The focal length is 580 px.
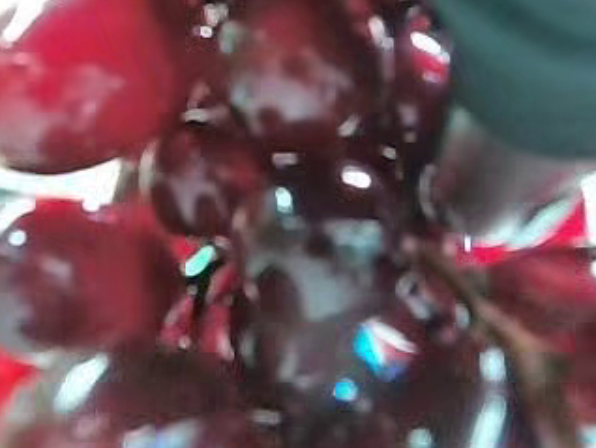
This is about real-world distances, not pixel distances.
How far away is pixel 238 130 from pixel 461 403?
0.167 feet

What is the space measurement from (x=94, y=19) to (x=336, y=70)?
33mm

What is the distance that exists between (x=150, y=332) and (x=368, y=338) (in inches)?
1.36

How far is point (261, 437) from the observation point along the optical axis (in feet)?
0.285

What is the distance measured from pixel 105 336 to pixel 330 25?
5.6 centimetres

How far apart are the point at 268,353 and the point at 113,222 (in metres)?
0.032

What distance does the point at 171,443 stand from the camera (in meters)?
0.077

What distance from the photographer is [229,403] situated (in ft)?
0.274

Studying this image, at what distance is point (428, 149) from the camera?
9.3cm

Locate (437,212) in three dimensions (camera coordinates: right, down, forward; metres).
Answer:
(0.022, -0.002, 0.095)

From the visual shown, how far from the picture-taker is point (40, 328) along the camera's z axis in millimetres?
86

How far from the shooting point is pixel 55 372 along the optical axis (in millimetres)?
85

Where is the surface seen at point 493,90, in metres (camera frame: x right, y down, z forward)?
(0.021, -0.014, 0.063)

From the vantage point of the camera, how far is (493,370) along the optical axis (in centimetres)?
8.4

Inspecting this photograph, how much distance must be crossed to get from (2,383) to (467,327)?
0.077 meters

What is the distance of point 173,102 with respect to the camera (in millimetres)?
84

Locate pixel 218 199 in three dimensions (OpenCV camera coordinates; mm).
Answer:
(-13, -4, 92)

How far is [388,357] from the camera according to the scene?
9.1 centimetres
